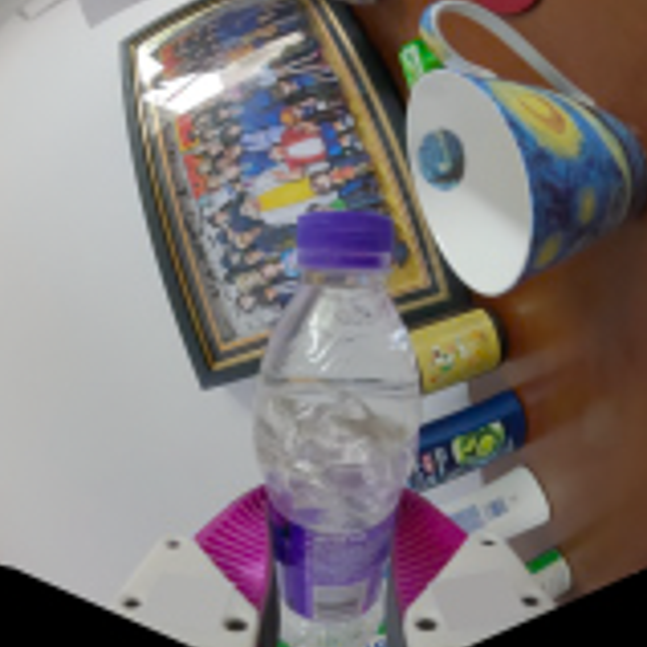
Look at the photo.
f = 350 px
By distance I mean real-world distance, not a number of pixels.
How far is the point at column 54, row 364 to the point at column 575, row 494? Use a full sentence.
Between the point at column 54, row 364 and the point at column 575, row 494, the distance is 75.2 cm.
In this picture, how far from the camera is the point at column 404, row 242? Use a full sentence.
Seen from the camera, the point at column 404, row 242 lies at a depth of 39.3 cm.
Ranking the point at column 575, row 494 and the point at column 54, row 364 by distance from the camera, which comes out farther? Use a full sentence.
Looking at the point at column 575, row 494 and the point at column 54, row 364, the one further back is the point at column 54, row 364.
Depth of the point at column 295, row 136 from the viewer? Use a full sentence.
In this image, the depth of the point at column 295, row 136 is roughly 38.2 cm.
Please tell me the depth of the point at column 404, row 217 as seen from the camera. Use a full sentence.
From where the picture was taken, the point at column 404, row 217 is about 38.6 cm away.
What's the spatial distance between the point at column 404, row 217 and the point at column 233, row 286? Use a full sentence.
Going straight from the point at column 404, row 217 to the point at column 233, row 286 covers 21.9 cm.
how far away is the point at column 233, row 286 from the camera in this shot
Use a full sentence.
The point at column 233, row 286 appears at a camera distance of 42.6 cm.
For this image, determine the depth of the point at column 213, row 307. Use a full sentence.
The distance from the camera to the point at column 213, row 307 is 43.1 cm.
